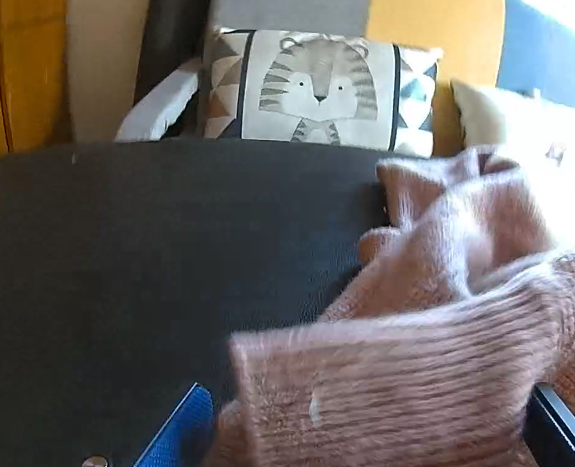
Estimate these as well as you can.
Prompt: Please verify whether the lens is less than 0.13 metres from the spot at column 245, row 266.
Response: No

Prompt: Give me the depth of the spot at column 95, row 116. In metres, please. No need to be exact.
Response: About 1.08 metres

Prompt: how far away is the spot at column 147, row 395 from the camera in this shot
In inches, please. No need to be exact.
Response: About 7 inches

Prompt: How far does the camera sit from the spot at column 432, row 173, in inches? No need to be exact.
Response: About 12 inches

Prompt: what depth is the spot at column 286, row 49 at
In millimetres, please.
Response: About 728 millimetres

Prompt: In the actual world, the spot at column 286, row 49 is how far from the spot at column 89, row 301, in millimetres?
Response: About 663 millimetres

